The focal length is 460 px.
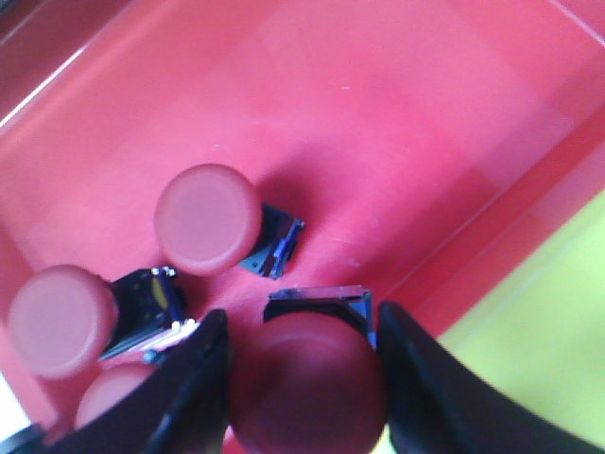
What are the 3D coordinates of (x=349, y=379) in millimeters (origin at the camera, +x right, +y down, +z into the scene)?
(9, 34, 97)

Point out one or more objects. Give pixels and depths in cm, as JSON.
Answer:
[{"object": "red button", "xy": [304, 392], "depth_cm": 9.8}, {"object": "red plastic tray", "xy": [397, 113], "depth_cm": 22.6}, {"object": "red round-capped buttons", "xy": [209, 220], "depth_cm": 15.6}]

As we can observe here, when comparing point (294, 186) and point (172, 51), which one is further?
point (172, 51)

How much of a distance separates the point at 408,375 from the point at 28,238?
9.05 inches

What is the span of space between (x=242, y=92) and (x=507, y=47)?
132mm

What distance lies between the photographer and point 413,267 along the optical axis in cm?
21.2

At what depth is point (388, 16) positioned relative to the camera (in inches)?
9.30

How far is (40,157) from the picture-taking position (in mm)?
253

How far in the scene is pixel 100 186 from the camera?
0.245 metres

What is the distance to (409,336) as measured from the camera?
9.4 centimetres

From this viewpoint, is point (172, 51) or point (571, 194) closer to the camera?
point (571, 194)

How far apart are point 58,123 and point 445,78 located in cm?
20.6

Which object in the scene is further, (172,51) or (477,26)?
(172,51)

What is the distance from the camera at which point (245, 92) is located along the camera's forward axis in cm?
24.1

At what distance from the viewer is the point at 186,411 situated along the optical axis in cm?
7.3

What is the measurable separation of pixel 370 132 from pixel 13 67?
0.195m

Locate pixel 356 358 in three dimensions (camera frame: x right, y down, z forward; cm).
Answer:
(1.1, 3.0, 9.9)

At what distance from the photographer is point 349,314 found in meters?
0.116
